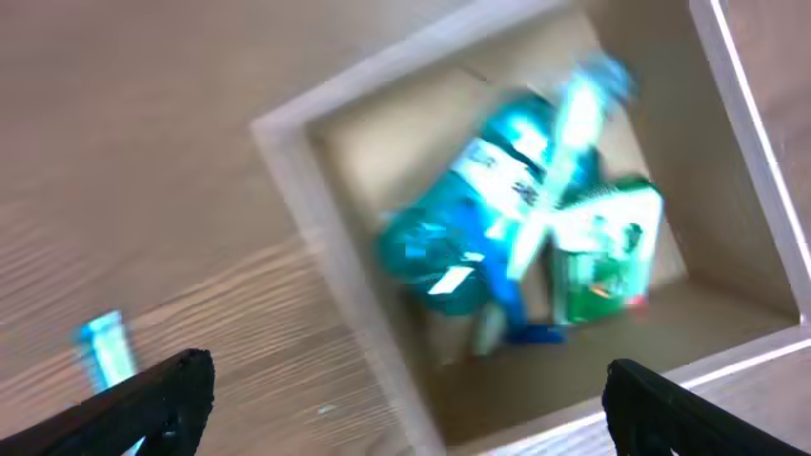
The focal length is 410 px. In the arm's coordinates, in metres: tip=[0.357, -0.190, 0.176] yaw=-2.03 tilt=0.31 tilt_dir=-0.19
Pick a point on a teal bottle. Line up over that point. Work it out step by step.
Teal bottle: at (464, 221)
Going straight down, the gripper lands at: (427, 245)
Offset right in the image ≈ 0.022 m
Offset up in the image ≈ 0.015 m
Image right, in the arm's axes = (cos(yaw), sin(yaw)) = (cos(-2.03), sin(-2.03)) = (-0.443, -0.896)
Image up, in the arm's axes = (-sin(yaw), cos(yaw)) = (0.896, -0.443)
Move = offset right * image right + offset up * image up = 0.022 * (-0.443, -0.896) + 0.015 * (0.896, -0.443) = (0.004, -0.026) m
Goal = tip + move = (0.357, -0.190) + (0.004, -0.026) = (0.361, -0.216) m
Distance to move = sqrt(0.004^2 + (-0.026)^2) = 0.026 m
Lined up already (within 0.02 m)? 0.026 >= 0.02, so no
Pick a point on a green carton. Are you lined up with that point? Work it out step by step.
Green carton: at (608, 253)
Going straight down, the gripper lands at: (427, 245)
Offset right in the image ≈ 0.101 m
Offset up in the image ≈ 0.000 m
Image right, in the arm's axes = (cos(yaw), sin(yaw)) = (cos(-2.03), sin(-2.03)) = (-0.443, -0.896)
Image up, in the arm's axes = (-sin(yaw), cos(yaw)) = (0.896, -0.443)
Move = offset right * image right + offset up * image up = 0.101 * (-0.443, -0.896) + 0.000 * (0.896, -0.443) = (-0.045, -0.090) m
Goal = tip + move = (0.357, -0.190) + (-0.045, -0.090) = (0.312, -0.280) m
Distance to move = sqrt((-0.045)^2 + (-0.090)^2) = 0.101 m
Lined up (within 0.02 m)? 0.101 >= 0.02, so no
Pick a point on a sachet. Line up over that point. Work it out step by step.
Sachet: at (104, 350)
Going straight down, the gripper lands at: (427, 245)
Offset right in the image ≈ -0.254 m
Offset up in the image ≈ -0.099 m
Image right, in the arm's axes = (cos(yaw), sin(yaw)) = (cos(-2.03), sin(-2.03)) = (-0.443, -0.896)
Image up, in the arm's axes = (-sin(yaw), cos(yaw)) = (0.896, -0.443)
Move = offset right * image right + offset up * image up = -0.254 * (-0.443, -0.896) + (-0.099) * (0.896, -0.443) = (0.024, 0.271) m
Goal = tip + move = (0.357, -0.190) + (0.024, 0.271) = (0.381, 0.081) m
Distance to move = sqrt(0.024^2 + 0.271^2) = 0.272 m
Lined up already (within 0.02 m)? 0.272 >= 0.02, so no
